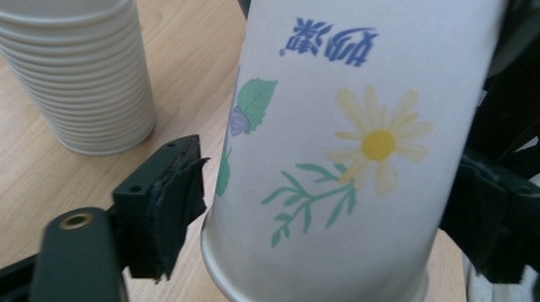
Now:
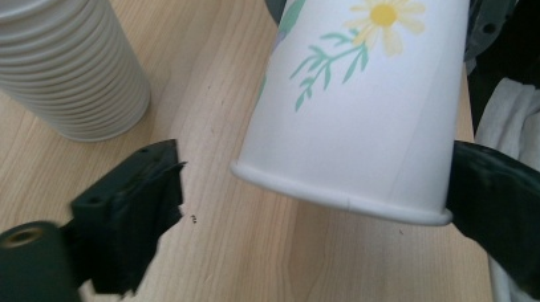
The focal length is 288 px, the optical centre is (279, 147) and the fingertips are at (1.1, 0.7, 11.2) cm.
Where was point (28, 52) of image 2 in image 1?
[58, 55]
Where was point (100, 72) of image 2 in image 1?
[115, 88]
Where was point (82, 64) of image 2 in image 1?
[103, 76]
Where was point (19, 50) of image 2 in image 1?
[50, 52]
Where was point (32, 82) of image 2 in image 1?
[50, 83]
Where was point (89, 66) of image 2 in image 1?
[108, 80]
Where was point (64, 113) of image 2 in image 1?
[70, 118]
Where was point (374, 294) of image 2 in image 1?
out of view
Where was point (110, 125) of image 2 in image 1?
[110, 141]
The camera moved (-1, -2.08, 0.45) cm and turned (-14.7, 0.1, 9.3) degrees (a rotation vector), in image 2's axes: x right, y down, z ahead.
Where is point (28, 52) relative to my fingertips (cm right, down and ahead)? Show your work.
In image 1: (58, 55)
Lens distortion: small
Without the rotation = (58, 55) rotated by (14.7, -0.1, -9.3) degrees = (14, 8)
Parallax in y = 8 - 52 = -44 px
Pixels from centre = 8 - 147 = -139 px
Depth = (focal length * move down - pixels from centre * move ahead) / parallax = (288 * (-2.08) - (-139) * 0.45) / (-44) = (-599.04 - (-62.55)) / (-44) = -536.49 / (-44) = 12.2 cm
Right of the camera ~ -10.8 cm
Down from the camera ~ -4.1 cm
From the fingertips = (right, down, depth) - fingertips = (-10.8, -4.1, 12.2) - (1.1, 0.7, 11.2) = (-11.9, -4.8, 1.0) cm
Would closing now pinch that exact spot? no
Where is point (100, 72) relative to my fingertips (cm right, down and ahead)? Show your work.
In image 1: (115, 88)
Lens distortion: small
Without the rotation = (115, 88) rotated by (14.7, -0.1, -9.3) degrees = (87, 36)
Parallax in y = 36 - 72 = -36 px
Pixels from centre = 36 - 147 = -111 px
Depth = (focal length * move down - pixels from centre * move ahead) / parallax = (288 * (-2.08) - (-111) * 0.45) / (-36) = (-599.04 - (-49.95)) / (-36) = -549.09 / (-36) = 15.3 cm
Right of the camera ~ -9.7 cm
Down from the camera ~ -4.0 cm
From the fingertips = (right, down, depth) - fingertips = (-9.7, -4.0, 15.3) - (1.1, 0.7, 11.2) = (-10.8, -4.7, 4.1) cm
Would closing now pinch that exact spot? no
